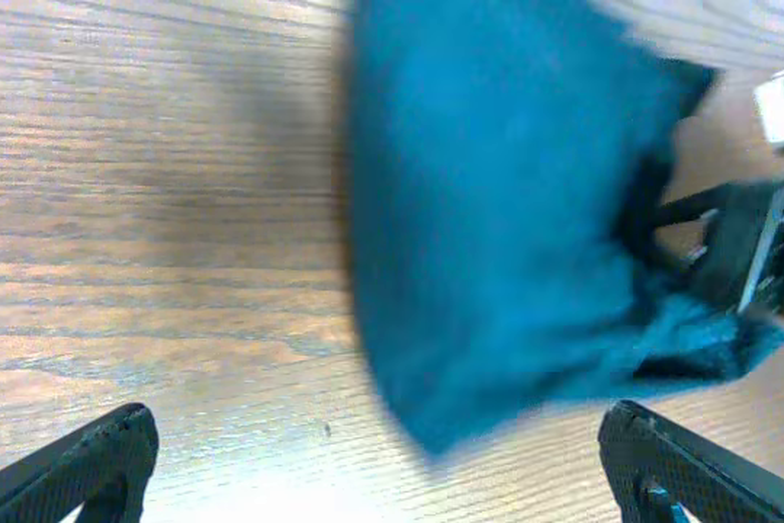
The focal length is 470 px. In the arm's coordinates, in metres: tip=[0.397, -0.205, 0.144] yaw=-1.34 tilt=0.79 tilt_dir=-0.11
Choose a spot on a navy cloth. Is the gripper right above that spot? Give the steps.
Navy cloth: pixel (517, 111)
Going straight down, the gripper lands at: (279, 408)
Gap right in the picture ≈ 0.141 m
Gap up in the picture ≈ 0.189 m
Picture right, in the arm's axes = (cos(yaw), sin(yaw)) = (cos(-1.34), sin(-1.34)) = (0.229, -0.973)
Picture up, in the arm's axes = (-sin(yaw), cos(yaw)) = (0.973, 0.229)
Move = gap right · picture right + gap up · picture up = 0.141 · (0.229, -0.973) + 0.189 · (0.973, 0.229) = (0.216, -0.094) m
Goal = tip + move = (0.397, -0.205) + (0.216, -0.094) = (0.613, -0.299) m
Length of the move = √(0.216² + (-0.094)²) = 0.236 m
Lined up (within 0.02 m)? 0.236 ≥ 0.02, so no
